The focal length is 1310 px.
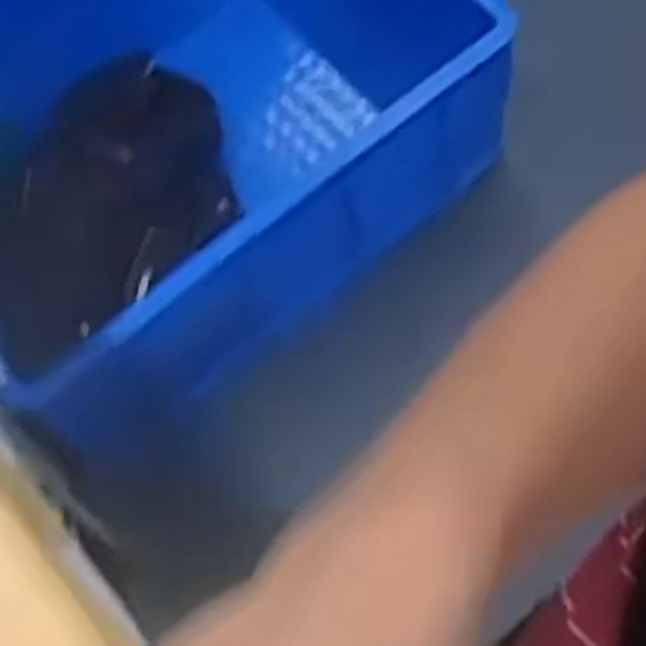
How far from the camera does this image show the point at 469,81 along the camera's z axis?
107.2 centimetres

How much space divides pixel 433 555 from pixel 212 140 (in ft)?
3.380

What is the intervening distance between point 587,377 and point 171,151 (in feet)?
3.042

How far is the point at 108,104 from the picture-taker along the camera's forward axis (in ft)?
4.030

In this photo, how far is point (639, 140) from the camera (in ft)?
6.043

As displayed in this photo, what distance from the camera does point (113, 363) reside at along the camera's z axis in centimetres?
103.7

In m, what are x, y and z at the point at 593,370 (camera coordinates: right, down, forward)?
(0.070, 0.012, 0.334)

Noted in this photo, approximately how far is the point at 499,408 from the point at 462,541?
1.71 inches

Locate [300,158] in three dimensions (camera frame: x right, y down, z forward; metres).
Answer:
(-0.021, -0.159, 1.270)

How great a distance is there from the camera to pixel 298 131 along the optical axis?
1.259 meters

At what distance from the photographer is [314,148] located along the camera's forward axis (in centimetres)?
126.3

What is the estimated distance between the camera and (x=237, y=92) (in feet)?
4.287

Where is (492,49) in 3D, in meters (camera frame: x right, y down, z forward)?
(0.140, -0.226, 1.064)

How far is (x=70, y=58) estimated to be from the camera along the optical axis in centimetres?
124.8

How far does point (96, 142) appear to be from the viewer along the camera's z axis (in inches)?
46.41

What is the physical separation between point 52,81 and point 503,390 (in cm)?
101.2
